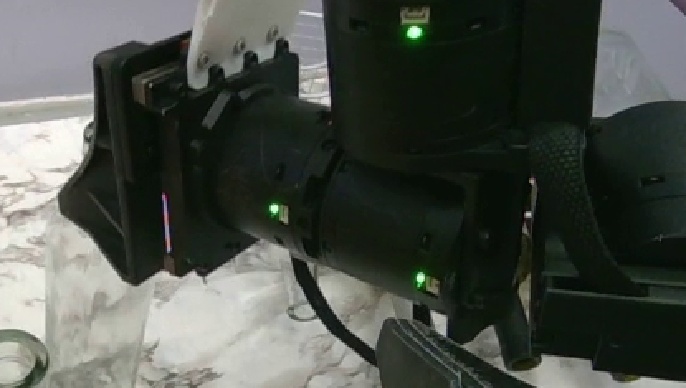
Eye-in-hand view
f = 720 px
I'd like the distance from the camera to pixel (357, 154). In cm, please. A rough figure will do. Approximately 22 cm.
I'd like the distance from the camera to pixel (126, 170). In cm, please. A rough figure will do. Approximately 27 cm.
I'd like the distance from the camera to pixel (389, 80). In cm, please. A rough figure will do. Approximately 20 cm.
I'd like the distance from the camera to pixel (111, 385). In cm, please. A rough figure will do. Approximately 47 cm.
